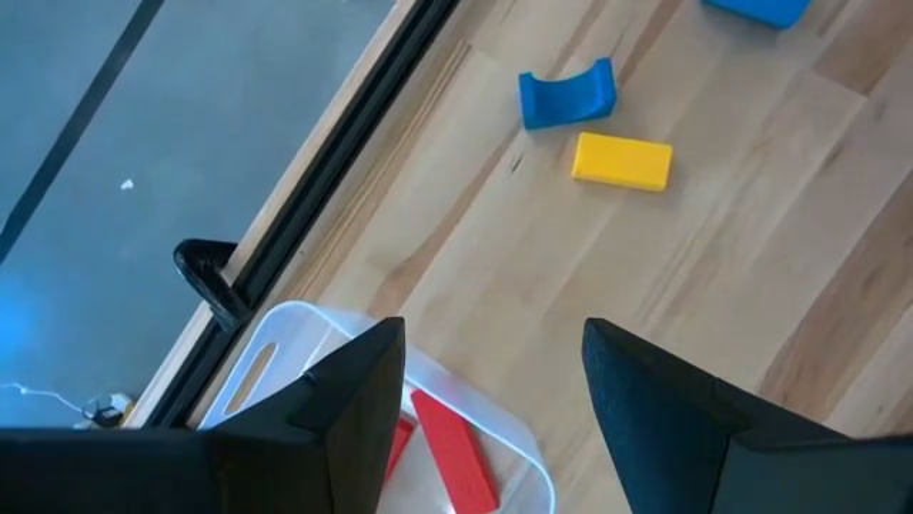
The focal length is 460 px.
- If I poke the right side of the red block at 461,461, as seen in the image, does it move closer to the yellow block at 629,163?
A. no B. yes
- A
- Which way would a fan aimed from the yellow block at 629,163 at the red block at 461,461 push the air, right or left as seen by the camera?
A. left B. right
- A
